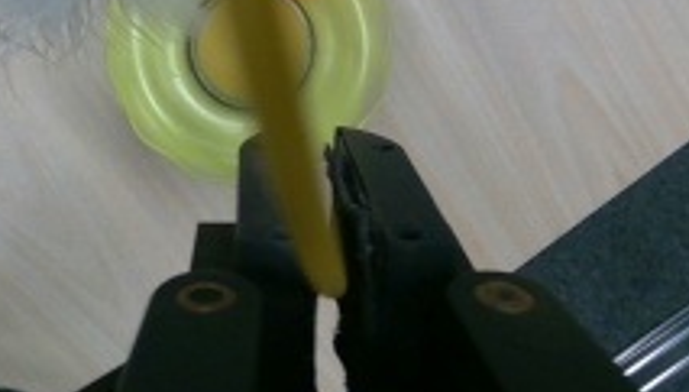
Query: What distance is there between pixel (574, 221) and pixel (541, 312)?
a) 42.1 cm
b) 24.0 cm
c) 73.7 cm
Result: b)
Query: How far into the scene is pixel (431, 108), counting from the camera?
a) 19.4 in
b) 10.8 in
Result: b)
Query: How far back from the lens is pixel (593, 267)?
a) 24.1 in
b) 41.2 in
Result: b)
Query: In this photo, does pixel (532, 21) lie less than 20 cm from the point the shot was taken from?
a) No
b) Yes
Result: a)
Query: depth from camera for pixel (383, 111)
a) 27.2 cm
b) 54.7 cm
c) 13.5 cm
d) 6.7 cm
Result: a)
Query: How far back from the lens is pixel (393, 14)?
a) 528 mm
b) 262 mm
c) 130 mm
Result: b)
